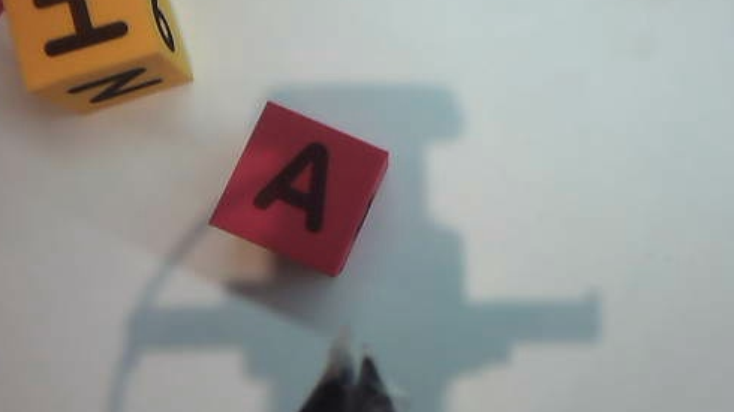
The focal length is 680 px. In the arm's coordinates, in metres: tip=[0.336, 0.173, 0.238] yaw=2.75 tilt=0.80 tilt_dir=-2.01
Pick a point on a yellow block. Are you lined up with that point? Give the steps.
Yellow block: at (93, 24)
Spot straight below the gripper: (375, 311)
Offset right in the picture ≈ -0.112 m
Offset up in the picture ≈ 0.106 m
Picture right, in the arm's axes = (cos(yaw), sin(yaw)) = (cos(2.75), sin(2.75)) = (-0.924, 0.382)
Picture up, in the arm's axes = (-sin(yaw), cos(yaw)) = (-0.382, -0.924)
Move = offset right · picture right + offset up · picture up = -0.112 · (-0.924, 0.382) + 0.106 · (-0.382, -0.924) = (0.063, -0.141) m
New position = tip + move = (0.336, 0.173) + (0.063, -0.141) = (0.399, 0.032) m
Length of the move = √(0.063² + (-0.141)²) = 0.154 m
Lined up (within 0.02 m)? 0.154 ≥ 0.02, so no
